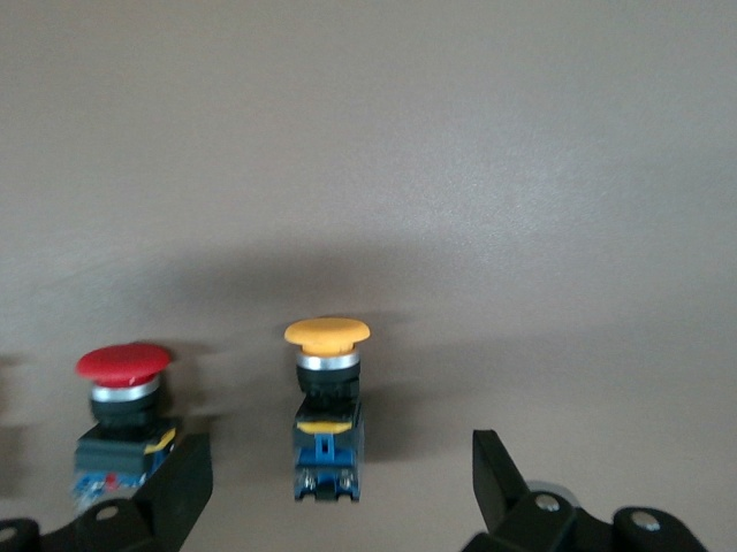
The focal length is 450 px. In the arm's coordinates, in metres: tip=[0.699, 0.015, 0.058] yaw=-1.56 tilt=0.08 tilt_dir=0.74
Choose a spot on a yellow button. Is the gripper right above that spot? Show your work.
Yellow button: at (328, 403)
Going straight down, the gripper lands at: (351, 405)
Error right in the picture ≈ -0.010 m
Error up in the picture ≈ 0.001 m
Picture right, in the arm's axes = (cos(yaw), sin(yaw)) = (cos(-1.56), sin(-1.56)) = (0.011, -1.000)
Picture up, in the arm's axes = (-sin(yaw), cos(yaw)) = (1.000, 0.011)
Move = error right * picture right + error up * picture up = -0.010 * (0.011, -1.000) + 0.001 * (1.000, 0.011) = (0.001, 0.010) m
Goal = tip + move = (0.699, 0.015) + (0.001, 0.010) = (0.700, 0.025) m
Length of the move = sqrt(0.001^2 + 0.010^2) = 0.010 m
Lined up (within 0.02 m)? 0.010 < 0.02, so yes
